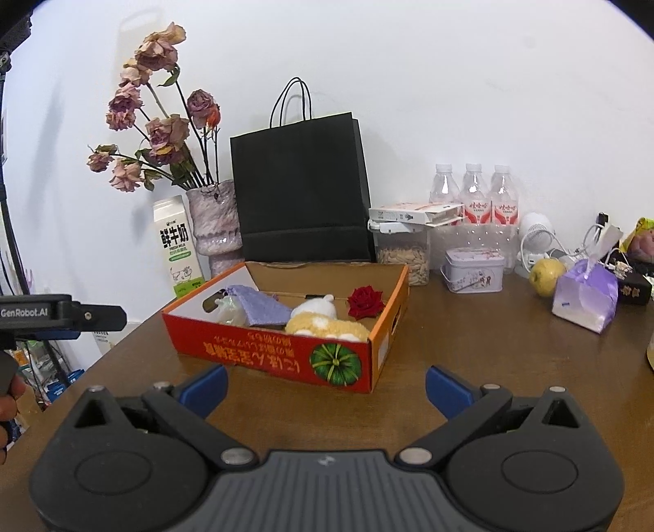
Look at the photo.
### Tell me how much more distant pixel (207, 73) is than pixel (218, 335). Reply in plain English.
The additional distance from the camera to pixel (207, 73), beyond pixel (218, 335), is 7.0 inches.

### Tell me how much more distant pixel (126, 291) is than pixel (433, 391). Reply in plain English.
The additional distance from the camera to pixel (126, 291), beyond pixel (433, 391), is 30.2 inches.

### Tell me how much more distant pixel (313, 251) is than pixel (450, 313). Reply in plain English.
The additional distance from the camera to pixel (313, 251), beyond pixel (450, 313), is 4.4 inches.

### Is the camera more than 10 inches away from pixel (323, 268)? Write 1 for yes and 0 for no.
1

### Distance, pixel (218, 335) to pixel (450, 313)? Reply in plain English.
Measured point to point, pixel (218, 335) and pixel (450, 313) are 13.4 inches apart.

